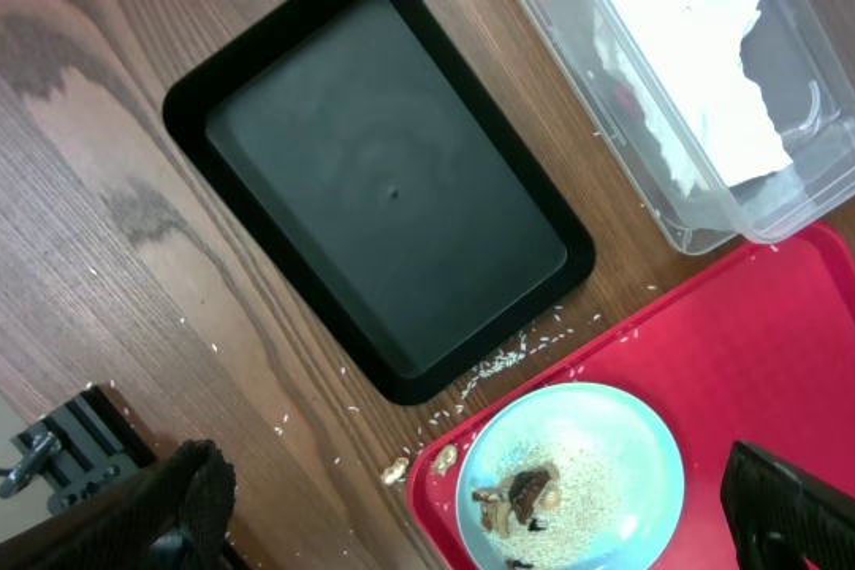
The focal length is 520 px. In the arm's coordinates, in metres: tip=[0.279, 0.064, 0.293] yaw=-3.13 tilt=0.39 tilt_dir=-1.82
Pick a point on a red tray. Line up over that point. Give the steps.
Red tray: pixel (759, 358)
Spot straight below the gripper: (433, 297)
Error right in the image ≈ 0.274 m
Error up in the image ≈ -0.053 m
Image right, in the arm's axes = (cos(yaw), sin(yaw)) = (cos(-3.13), sin(-3.13)) = (-1.000, -0.012)
Image up, in the arm's axes = (-sin(yaw), cos(yaw)) = (0.012, -1.000)
Move = error right × image right + error up × image up = 0.274 × (-1.000, -0.012) + (-0.053) × (0.012, -1.000) = (-0.275, 0.050) m
New position = tip + move = (0.279, 0.064) + (-0.275, 0.050) = (0.004, 0.114) m
Length of the move = √((-0.275)² + 0.050²) = 0.280 m
Lined up already (within 0.02 m)? 0.280 ≥ 0.02, so no
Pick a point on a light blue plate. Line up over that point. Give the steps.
Light blue plate: pixel (608, 414)
Spot straight below the gripper: (433, 297)
Error right in the image ≈ 0.143 m
Error up in the image ≈ -0.097 m
Image right, in the arm's axes = (cos(yaw), sin(yaw)) = (cos(-3.13), sin(-3.13)) = (-1.000, -0.012)
Image up, in the arm's axes = (-sin(yaw), cos(yaw)) = (0.012, -1.000)
Move = error right × image right + error up × image up = 0.143 × (-1.000, -0.012) + (-0.097) × (0.012, -1.000) = (-0.144, 0.095) m
New position = tip + move = (0.279, 0.064) + (-0.144, 0.095) = (0.135, 0.159) m
Length of the move = √((-0.144)² + 0.095²) = 0.173 m
Lined up already (within 0.02 m)? 0.173 ≥ 0.02, so no
